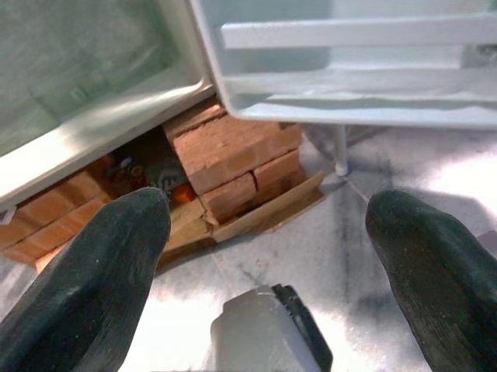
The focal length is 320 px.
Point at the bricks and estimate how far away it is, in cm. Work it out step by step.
Pixel: (234, 155)
Opposite edges: (225, 116), (251, 169)
Apparent size = sqrt((251 - 225)**2 + (169 - 116)**2) = 59 px
Real size ~ 10.6 cm
Distance = focal length * real size / apparent size = 320 * 10.6 / 59 = 57.5 cm
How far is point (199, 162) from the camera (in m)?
0.52
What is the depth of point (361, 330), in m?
0.54
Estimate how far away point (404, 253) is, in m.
0.08
